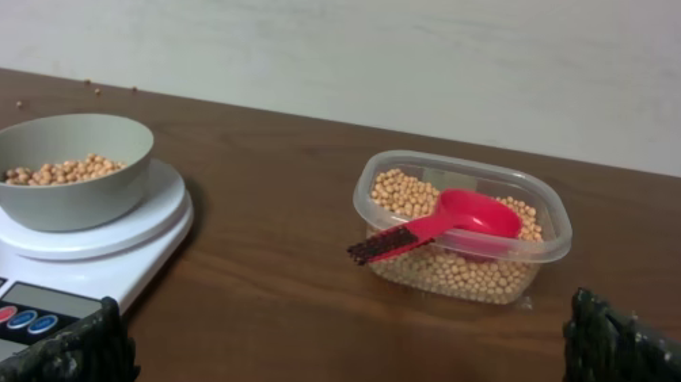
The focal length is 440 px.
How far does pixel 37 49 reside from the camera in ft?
2.14

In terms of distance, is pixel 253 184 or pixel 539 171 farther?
pixel 539 171

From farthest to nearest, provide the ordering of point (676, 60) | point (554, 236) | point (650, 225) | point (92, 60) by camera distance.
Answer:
1. point (92, 60)
2. point (676, 60)
3. point (650, 225)
4. point (554, 236)

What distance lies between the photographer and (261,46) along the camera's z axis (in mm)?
594

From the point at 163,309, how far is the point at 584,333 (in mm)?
290

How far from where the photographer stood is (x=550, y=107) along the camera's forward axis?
1.875 feet

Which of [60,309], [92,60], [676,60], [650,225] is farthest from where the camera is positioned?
[92,60]

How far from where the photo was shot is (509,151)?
59.8cm

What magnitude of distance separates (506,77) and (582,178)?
15.6 cm

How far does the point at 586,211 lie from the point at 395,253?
29.2cm

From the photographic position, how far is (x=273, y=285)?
0.34 metres

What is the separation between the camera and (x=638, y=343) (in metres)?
0.07

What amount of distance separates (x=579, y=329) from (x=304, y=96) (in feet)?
1.86

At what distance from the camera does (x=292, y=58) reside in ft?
1.96

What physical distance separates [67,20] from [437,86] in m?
0.53

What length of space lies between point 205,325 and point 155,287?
56 millimetres

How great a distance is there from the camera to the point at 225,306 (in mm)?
317

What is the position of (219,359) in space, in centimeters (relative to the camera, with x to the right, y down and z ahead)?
(-7.7, 10.7, 27.9)

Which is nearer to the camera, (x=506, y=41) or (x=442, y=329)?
(x=442, y=329)

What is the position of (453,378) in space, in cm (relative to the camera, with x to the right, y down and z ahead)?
(7.2, 12.0, 28.0)

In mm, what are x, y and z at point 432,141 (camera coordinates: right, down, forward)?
(124, -67, 598)

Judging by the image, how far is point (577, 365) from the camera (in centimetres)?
8.6

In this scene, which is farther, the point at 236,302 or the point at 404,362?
the point at 236,302
